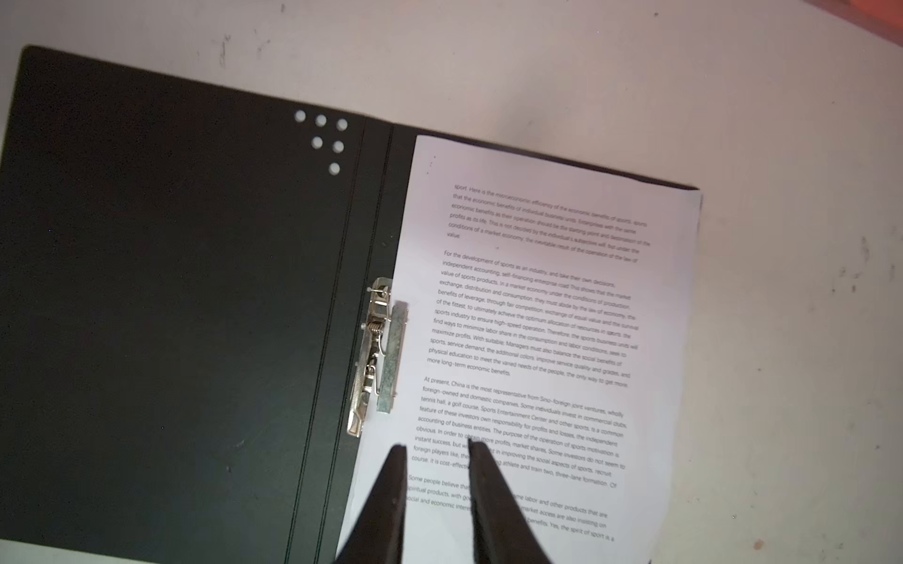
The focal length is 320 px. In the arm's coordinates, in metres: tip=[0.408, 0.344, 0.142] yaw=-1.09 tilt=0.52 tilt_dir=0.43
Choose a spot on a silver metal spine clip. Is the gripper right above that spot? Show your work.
Silver metal spine clip: at (379, 356)
Spot straight below the gripper: (426, 366)
Gap right in the image ≈ -0.033 m
Gap up in the image ≈ 0.007 m
Image right, in the arm's axes = (cos(yaw), sin(yaw)) = (cos(-1.09), sin(-1.09)) = (0.462, -0.887)
Image up, in the arm's axes = (-sin(yaw), cos(yaw)) = (0.887, 0.462)
Move = gap right · image right + gap up · image up = -0.033 · (0.462, -0.887) + 0.007 · (0.887, 0.462) = (-0.009, 0.033) m
Goal = tip + move = (0.408, 0.344) + (-0.009, 0.033) = (0.399, 0.377) m
Distance to move = √((-0.009)² + 0.033²) = 0.034 m
Lined up (within 0.02 m)? 0.034 ≥ 0.02, so no
